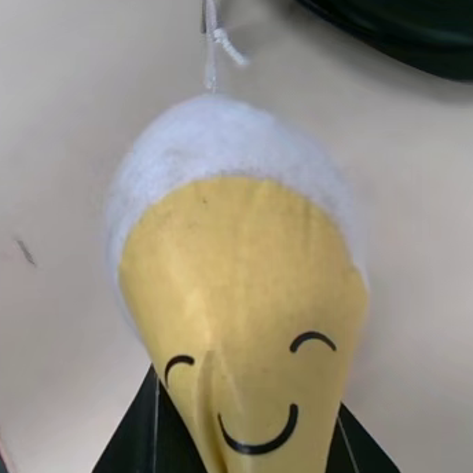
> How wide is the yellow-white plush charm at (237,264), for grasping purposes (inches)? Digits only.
1.1
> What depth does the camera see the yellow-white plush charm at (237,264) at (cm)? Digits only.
6.4
